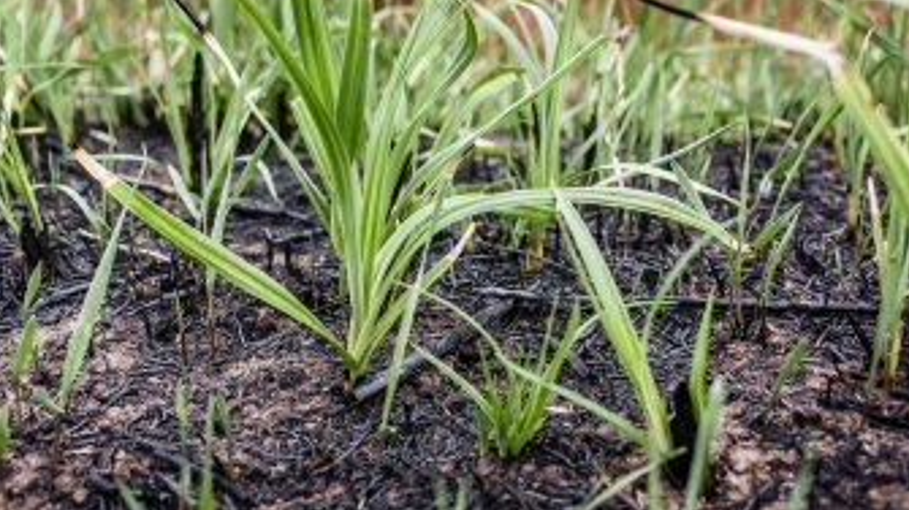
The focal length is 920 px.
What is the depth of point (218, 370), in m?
0.624
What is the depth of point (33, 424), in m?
0.572
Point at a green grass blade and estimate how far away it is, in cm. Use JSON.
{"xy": [204, 250], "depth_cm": 56.3}
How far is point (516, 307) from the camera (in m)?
0.683
